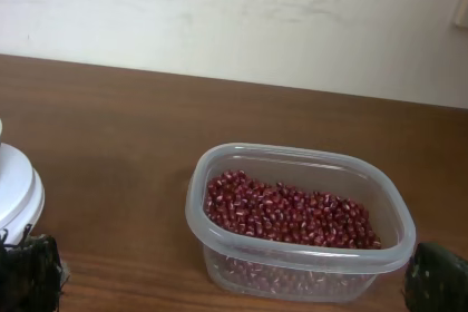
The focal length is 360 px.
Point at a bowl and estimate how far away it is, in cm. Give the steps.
Position in the image: (260, 267)
Edge pixels: (186, 212), (414, 237)
Apparent size = sqrt((414 - 186)^2 + (237 - 212)^2) = 229 px
True size: about 15.5 cm
Distance = focal length * true size / apparent size = 360 * 15.5 / 229 = 24.4 cm
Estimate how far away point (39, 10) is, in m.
0.576
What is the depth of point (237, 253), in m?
0.224
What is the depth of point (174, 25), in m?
0.584
